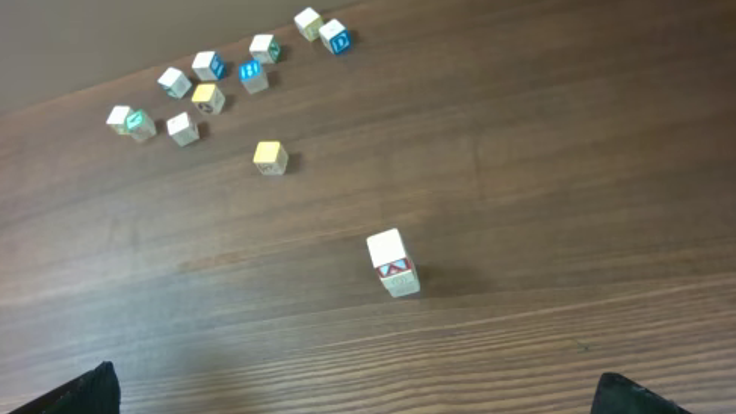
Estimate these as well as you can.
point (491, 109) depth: 23.1 inches
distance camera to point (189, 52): 31.0 inches
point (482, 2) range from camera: 26.7 inches
